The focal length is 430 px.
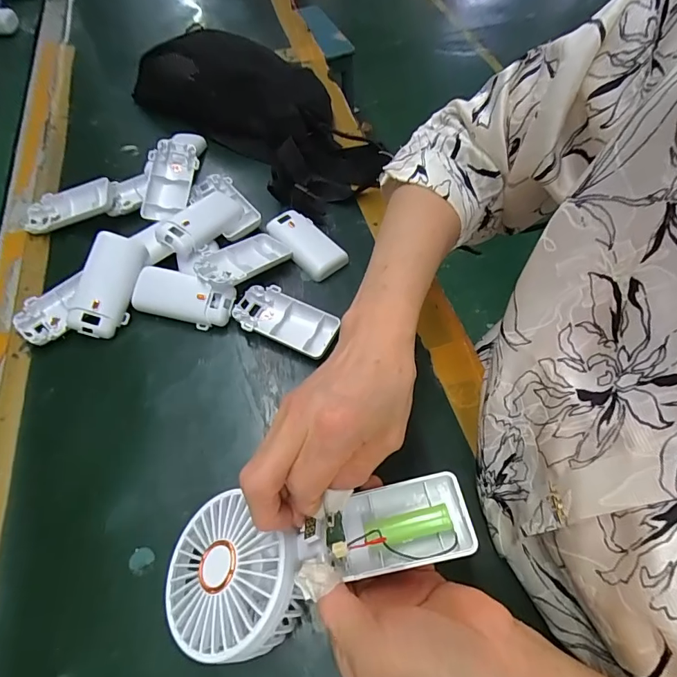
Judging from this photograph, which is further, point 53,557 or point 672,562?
point 53,557

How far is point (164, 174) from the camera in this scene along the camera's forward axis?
489 mm

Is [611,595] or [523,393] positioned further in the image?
[523,393]

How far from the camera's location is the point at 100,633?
274 mm

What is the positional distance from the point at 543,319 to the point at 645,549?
0.12m

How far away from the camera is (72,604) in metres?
0.28

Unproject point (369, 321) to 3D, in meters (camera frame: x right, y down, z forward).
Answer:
(0.019, -0.010, 0.257)

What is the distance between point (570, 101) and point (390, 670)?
0.987 feet

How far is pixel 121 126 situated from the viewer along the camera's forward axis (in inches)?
22.84

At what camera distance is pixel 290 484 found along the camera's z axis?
0.719 ft

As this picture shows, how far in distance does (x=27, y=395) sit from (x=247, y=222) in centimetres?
26.0

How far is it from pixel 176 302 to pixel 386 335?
0.23 metres

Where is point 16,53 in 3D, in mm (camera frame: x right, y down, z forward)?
(-622, -550, 824)

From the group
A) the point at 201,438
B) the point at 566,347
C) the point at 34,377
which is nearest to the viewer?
the point at 566,347

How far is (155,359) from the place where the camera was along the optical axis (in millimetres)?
377

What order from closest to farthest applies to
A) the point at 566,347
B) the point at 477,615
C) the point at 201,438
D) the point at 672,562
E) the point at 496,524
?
1. the point at 672,562
2. the point at 477,615
3. the point at 566,347
4. the point at 496,524
5. the point at 201,438

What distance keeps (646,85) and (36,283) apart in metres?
0.51

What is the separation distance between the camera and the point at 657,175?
7.75 inches

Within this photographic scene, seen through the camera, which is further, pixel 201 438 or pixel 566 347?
pixel 201 438

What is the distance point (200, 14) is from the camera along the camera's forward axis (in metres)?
0.81

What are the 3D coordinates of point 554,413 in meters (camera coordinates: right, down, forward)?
(0.122, 0.042, 0.241)

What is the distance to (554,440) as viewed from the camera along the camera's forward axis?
0.24m

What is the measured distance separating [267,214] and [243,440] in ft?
0.80
